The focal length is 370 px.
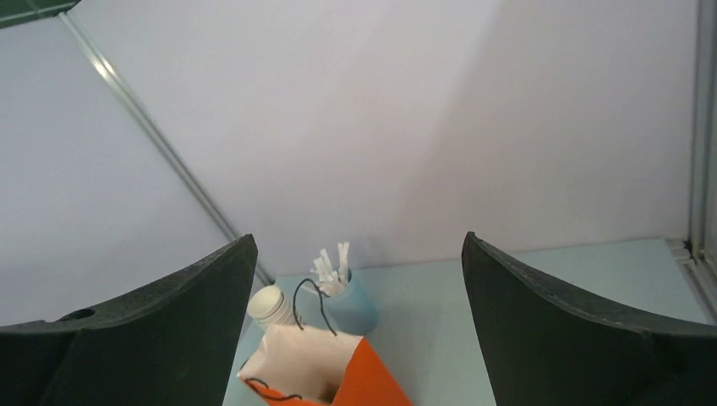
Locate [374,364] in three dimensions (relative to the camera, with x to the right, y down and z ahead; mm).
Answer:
(22, 264, 593)

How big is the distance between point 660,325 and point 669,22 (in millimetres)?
749

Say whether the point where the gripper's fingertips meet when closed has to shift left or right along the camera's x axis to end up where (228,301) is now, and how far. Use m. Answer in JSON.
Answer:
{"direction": "left", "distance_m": 0.042}

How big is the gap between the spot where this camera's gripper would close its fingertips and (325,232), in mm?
954

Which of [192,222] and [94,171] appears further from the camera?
[192,222]

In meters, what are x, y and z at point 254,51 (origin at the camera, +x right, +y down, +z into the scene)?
(-0.235, -0.335, 0.800)

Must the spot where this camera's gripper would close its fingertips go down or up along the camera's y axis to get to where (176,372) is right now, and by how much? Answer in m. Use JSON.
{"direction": "down", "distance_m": 0.023}

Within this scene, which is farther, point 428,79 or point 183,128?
point 183,128

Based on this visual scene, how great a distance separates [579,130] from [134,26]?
1.006 metres

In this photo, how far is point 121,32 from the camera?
0.860 meters

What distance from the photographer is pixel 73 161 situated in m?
0.842

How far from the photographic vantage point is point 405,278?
103.1cm

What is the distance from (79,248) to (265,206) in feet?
1.501

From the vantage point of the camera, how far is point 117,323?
2.63 inches

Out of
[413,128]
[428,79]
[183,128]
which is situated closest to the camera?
[428,79]

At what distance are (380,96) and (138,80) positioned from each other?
2.104 ft

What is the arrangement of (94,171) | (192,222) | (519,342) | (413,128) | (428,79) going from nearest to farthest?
(519,342), (428,79), (413,128), (94,171), (192,222)

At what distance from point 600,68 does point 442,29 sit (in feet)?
0.955

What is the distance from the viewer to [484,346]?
12.2 centimetres

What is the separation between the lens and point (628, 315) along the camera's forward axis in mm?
75

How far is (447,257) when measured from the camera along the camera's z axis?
1018 millimetres

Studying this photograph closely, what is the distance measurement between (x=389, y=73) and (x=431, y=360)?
24.42 inches

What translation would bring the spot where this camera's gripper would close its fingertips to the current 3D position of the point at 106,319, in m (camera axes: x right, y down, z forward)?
(-0.048, 0.006, -0.080)

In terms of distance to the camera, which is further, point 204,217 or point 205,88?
point 204,217

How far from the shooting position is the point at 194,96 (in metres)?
0.917

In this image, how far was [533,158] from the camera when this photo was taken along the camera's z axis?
0.781 m

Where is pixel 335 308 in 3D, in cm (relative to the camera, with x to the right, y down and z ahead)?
(-6.3, 25.1, 87.0)
